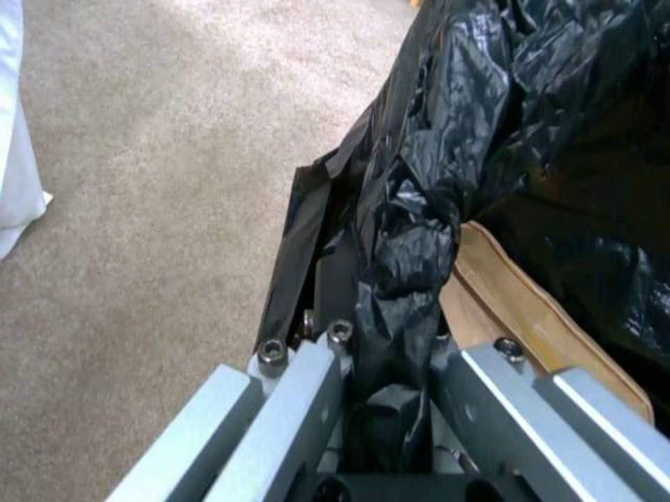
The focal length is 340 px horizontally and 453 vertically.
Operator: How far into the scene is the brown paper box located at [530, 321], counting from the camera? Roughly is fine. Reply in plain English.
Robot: Roughly 191 mm from the viewpoint.
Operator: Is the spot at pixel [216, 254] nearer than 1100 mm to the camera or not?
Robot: yes
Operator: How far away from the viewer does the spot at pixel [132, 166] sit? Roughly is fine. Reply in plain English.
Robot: The spot at pixel [132, 166] sits about 512 mm away.
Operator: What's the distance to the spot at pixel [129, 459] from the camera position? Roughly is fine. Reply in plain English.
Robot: Approximately 333 mm.
